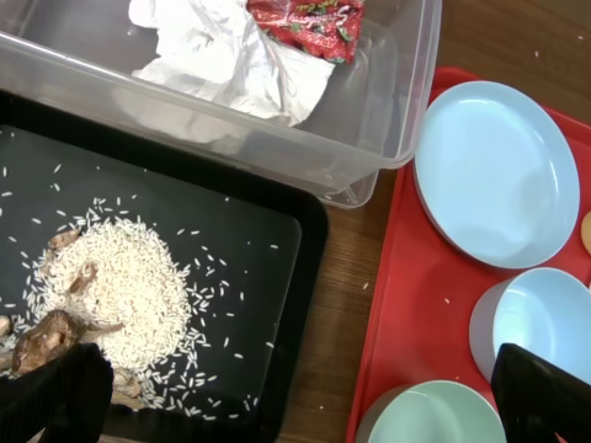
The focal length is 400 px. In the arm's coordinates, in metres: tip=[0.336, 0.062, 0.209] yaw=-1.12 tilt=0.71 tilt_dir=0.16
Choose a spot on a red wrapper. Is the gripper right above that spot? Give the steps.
Red wrapper: at (317, 26)
Where the gripper would land: (229, 328)
Error right in the image ≈ 0.062 m
Error up in the image ≈ 0.258 m
Image right, in the arm's axes = (cos(yaw), sin(yaw)) = (cos(-1.12), sin(-1.12)) = (0.436, -0.900)
Image up, in the arm's axes = (-sin(yaw), cos(yaw)) = (0.900, 0.436)
Move = error right * image right + error up * image up = 0.062 * (0.436, -0.900) + 0.258 * (0.900, 0.436) = (0.259, 0.057) m
Goal = tip + move = (0.336, 0.062) + (0.259, 0.057) = (0.595, 0.119) m
Length of the move = sqrt(0.259^2 + 0.057^2) = 0.265 m
Lined up (within 0.02 m)? 0.265 >= 0.02, so no
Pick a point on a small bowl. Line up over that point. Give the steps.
Small bowl: at (538, 313)
Where the gripper would land: (229, 328)
Error right in the image ≈ 0.282 m
Error up in the image ≈ 0.013 m
Image right, in the arm's axes = (cos(yaw), sin(yaw)) = (cos(-1.12), sin(-1.12)) = (0.436, -0.900)
Image up, in the arm's axes = (-sin(yaw), cos(yaw)) = (0.900, 0.436)
Move = error right * image right + error up * image up = 0.282 * (0.436, -0.900) + 0.013 * (0.900, 0.436) = (0.135, -0.248) m
Goal = tip + move = (0.336, 0.062) + (0.135, -0.248) = (0.471, -0.186) m
Length of the move = sqrt(0.135^2 + (-0.248)^2) = 0.282 m
Lined up before the move (within 0.02 m)? 0.282 >= 0.02, so no
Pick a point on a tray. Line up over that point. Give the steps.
Tray: at (431, 284)
Where the gripper would land: (229, 328)
Error right in the image ≈ 0.176 m
Error up in the image ≈ 0.037 m
Image right, in the arm's axes = (cos(yaw), sin(yaw)) = (cos(-1.12), sin(-1.12)) = (0.436, -0.900)
Image up, in the arm's axes = (-sin(yaw), cos(yaw)) = (0.900, 0.436)
Move = error right * image right + error up * image up = 0.176 * (0.436, -0.900) + 0.037 * (0.900, 0.436) = (0.110, -0.142) m
Goal = tip + move = (0.336, 0.062) + (0.110, -0.142) = (0.446, -0.080) m
Length of the move = sqrt(0.110^2 + (-0.142)^2) = 0.180 m
Lined up before the move (within 0.02 m)? 0.180 >= 0.02, so no
